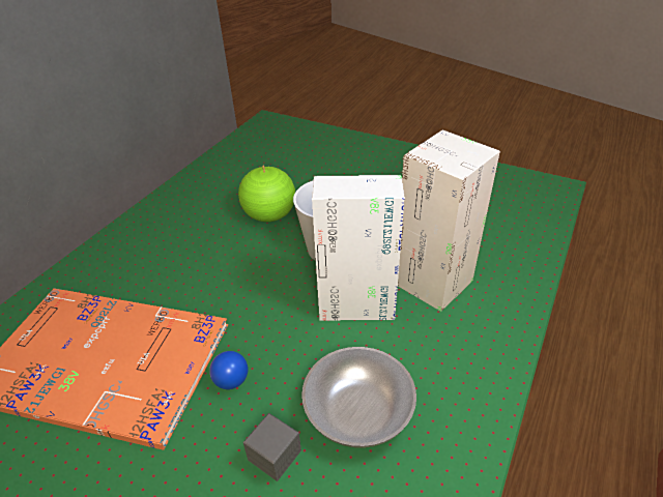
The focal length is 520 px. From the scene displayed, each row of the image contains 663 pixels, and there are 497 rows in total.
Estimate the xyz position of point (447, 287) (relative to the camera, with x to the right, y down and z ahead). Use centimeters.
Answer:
(13.5, 4.5, 60.1)

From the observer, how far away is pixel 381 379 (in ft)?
1.777

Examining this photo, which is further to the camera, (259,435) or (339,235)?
(339,235)

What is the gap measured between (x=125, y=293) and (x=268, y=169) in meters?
0.256

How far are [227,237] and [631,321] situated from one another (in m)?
1.194

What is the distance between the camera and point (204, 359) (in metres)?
0.566

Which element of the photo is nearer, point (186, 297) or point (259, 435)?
point (259, 435)

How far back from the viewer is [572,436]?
116.1 cm

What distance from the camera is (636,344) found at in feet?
4.427

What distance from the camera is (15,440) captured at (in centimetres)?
51.2

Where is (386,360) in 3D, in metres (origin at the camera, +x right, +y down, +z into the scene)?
(0.058, 0.117, 0.539)

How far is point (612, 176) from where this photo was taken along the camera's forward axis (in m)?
1.940

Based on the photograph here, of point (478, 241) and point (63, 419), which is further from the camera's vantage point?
point (478, 241)

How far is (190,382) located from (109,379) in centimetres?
8.8

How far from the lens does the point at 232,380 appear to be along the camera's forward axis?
1.729 feet

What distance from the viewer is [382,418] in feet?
1.687

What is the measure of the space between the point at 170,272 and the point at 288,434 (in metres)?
0.314
